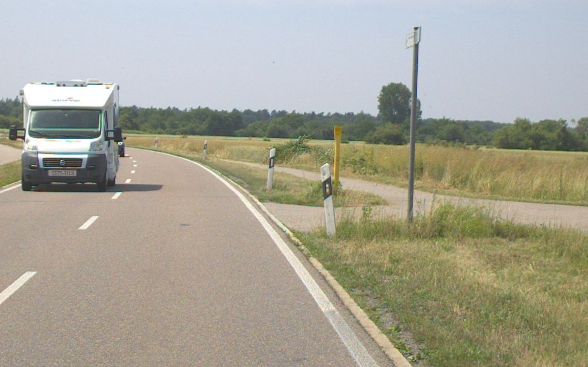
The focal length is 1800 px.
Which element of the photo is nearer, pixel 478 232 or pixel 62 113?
pixel 478 232

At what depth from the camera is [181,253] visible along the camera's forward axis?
70.1 feet

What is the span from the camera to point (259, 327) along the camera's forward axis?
1372 cm

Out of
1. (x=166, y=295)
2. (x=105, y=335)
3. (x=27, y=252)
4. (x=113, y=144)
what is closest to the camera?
(x=105, y=335)

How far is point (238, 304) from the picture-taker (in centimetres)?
1550

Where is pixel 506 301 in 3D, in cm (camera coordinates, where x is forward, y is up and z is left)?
(1625, -105, -191)

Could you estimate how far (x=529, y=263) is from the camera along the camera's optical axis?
21.0 meters

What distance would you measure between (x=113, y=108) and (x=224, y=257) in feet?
81.0

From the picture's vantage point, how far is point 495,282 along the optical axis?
18.0 metres

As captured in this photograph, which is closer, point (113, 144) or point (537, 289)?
point (537, 289)

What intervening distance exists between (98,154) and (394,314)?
96.0 ft

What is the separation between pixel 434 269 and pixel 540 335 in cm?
598

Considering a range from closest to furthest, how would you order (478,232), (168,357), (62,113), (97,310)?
(168,357) → (97,310) → (478,232) → (62,113)

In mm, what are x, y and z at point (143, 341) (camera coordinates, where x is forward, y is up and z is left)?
(12722, -1110, 1061)

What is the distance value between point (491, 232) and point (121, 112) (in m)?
20.5

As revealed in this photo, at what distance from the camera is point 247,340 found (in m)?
12.9

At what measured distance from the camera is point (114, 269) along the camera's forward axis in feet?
62.1

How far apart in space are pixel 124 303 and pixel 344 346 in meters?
3.38

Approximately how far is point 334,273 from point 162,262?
1.96 metres

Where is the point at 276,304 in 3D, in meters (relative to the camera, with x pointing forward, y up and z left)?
(15.60, -1.04, 0.15)

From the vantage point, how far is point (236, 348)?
40.8ft

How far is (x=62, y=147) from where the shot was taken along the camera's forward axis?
43.9m

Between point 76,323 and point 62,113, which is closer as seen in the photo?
point 76,323
